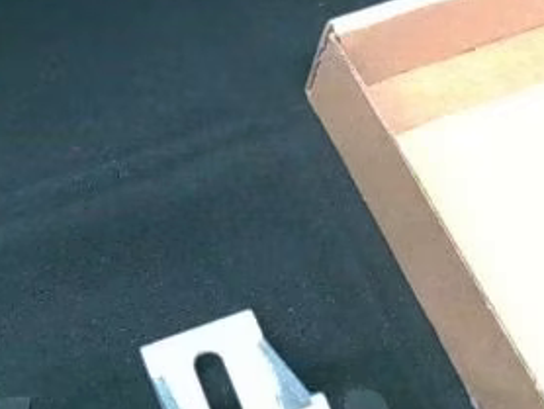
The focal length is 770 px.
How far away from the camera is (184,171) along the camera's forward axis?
0.256 m

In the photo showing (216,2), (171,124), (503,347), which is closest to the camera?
(503,347)

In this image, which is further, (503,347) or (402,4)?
(402,4)

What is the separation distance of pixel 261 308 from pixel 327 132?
0.067 metres

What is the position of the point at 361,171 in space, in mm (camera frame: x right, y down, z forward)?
(28, -11, 256)

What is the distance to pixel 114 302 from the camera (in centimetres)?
23.4

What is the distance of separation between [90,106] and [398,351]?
0.415 ft

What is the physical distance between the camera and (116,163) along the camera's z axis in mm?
253

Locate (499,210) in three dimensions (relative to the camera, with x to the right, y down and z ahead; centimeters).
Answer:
(7.3, 0.1, 26.9)

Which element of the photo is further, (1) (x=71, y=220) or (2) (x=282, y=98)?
(2) (x=282, y=98)

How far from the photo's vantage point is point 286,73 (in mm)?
279

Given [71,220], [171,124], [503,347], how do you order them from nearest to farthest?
[503,347] → [71,220] → [171,124]

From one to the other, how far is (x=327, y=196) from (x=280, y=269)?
0.100 feet

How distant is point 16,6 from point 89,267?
10.6 centimetres

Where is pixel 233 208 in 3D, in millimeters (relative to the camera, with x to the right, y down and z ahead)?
(-13, 1, 254)

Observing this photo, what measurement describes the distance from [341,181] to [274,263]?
0.123 feet

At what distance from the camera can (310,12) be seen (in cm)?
29.2

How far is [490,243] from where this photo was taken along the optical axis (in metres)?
0.263

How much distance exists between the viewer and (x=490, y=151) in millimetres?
277

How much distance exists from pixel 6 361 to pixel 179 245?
0.064 meters

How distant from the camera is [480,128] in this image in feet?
0.921

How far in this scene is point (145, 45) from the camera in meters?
0.274

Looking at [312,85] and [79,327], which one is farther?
[312,85]
